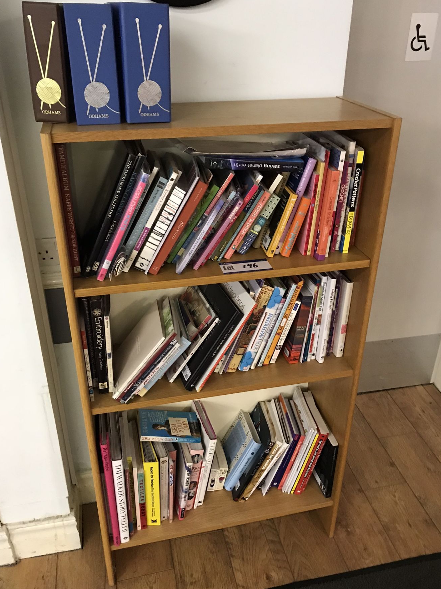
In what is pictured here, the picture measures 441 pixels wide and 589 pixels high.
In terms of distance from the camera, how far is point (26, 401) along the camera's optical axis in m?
1.48

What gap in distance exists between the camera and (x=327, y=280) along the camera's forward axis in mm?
1432

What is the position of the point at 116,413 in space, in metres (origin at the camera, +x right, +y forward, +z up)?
(-0.33, 1.64, -0.38)

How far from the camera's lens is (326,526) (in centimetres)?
179

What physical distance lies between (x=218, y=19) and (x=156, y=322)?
80 cm

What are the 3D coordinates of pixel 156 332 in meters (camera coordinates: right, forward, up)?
(-0.17, 1.38, -0.10)

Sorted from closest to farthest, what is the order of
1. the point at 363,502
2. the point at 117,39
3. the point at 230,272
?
the point at 117,39
the point at 230,272
the point at 363,502

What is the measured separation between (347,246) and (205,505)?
98cm

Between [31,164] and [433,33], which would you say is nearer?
[31,164]

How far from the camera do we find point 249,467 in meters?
1.65

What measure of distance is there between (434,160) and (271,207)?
3.44ft

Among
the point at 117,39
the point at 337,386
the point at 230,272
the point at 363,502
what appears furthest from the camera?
the point at 363,502

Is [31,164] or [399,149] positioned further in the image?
[399,149]

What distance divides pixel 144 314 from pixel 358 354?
64 centimetres

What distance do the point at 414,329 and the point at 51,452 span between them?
1669 mm

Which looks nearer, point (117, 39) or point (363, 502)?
point (117, 39)

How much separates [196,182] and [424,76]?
1175 millimetres

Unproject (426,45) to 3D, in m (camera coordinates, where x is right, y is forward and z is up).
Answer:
(0.73, 1.81, 0.88)

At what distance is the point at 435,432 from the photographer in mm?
2251

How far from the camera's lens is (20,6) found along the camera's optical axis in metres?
1.18

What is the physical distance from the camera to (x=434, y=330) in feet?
7.91

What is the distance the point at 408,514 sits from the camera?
1.88 metres

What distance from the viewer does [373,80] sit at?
1.83 meters
